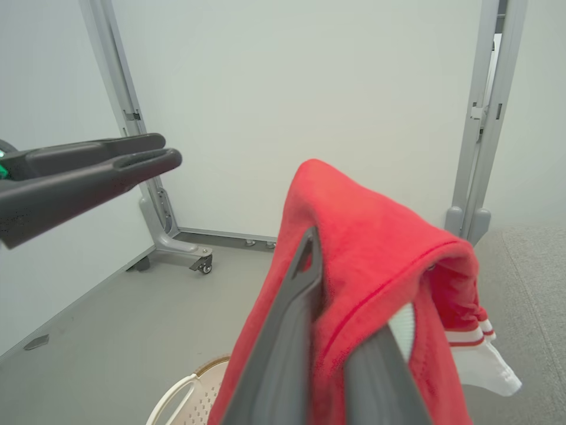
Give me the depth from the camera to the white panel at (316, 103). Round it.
The white panel at (316, 103) sits about 0.76 meters away.
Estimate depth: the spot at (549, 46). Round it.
Estimated at 0.52 meters.
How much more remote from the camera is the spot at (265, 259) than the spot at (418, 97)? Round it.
Approximately 0.37 meters.
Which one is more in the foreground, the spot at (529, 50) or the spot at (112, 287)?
The spot at (529, 50).
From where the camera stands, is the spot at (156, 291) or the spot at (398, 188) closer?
The closer one is the spot at (398, 188).
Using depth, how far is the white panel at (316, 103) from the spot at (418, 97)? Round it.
Around 0.26 meters, point to point.
